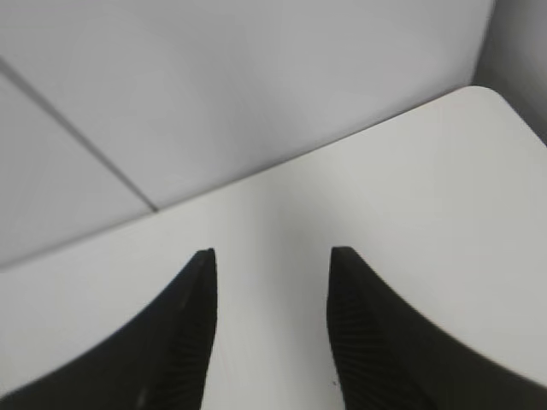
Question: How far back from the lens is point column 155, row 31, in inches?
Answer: Around 11.1 in

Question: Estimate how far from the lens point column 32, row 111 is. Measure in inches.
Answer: Around 11.8 in

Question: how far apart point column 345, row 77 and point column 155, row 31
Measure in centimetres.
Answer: Around 18.0 cm

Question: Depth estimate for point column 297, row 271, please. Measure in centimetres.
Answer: Around 40.2 cm

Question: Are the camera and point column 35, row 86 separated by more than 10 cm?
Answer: Yes

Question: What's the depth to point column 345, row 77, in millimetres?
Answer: Around 389 mm

